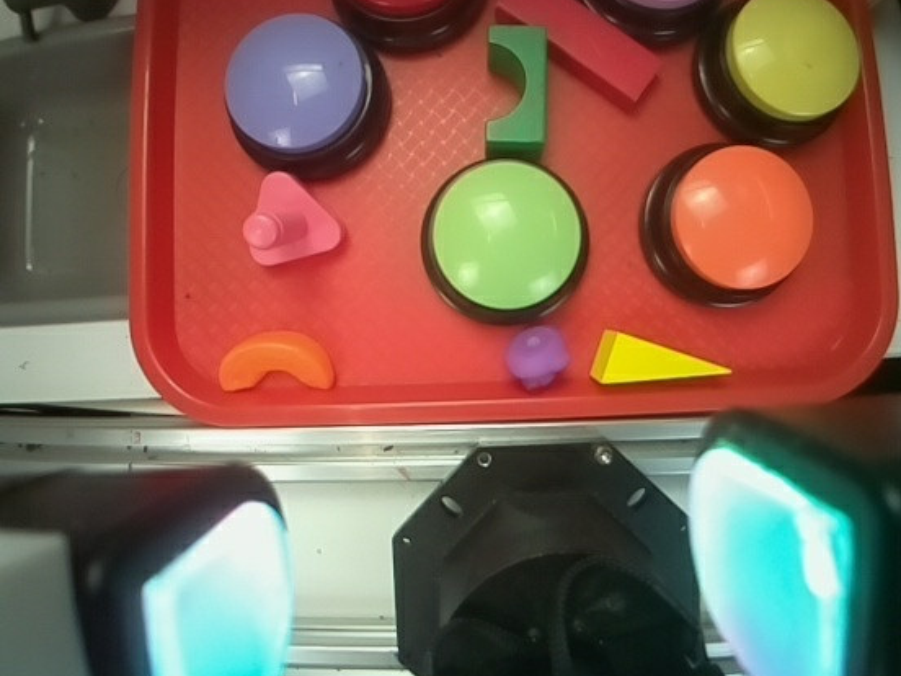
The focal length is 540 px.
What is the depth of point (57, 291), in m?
0.29
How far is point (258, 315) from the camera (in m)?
0.28
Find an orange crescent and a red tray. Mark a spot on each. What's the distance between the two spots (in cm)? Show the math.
Orange crescent: at (279, 366), depth ≈ 27.1 cm
Red tray: at (181, 378), depth ≈ 27.3 cm
Difference in the image plane ≈ 5.4 cm
Depth difference = 27.3 − 27.1 = 0.2 cm
Total distance = √(difference in the image plane² + depth difference²) = √(5.4² + 0.2²) = 5.4 cm
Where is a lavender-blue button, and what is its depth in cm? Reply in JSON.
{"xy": [297, 85], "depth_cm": 25.6}
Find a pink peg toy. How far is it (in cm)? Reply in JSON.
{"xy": [289, 222], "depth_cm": 26.4}
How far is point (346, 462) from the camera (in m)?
0.28
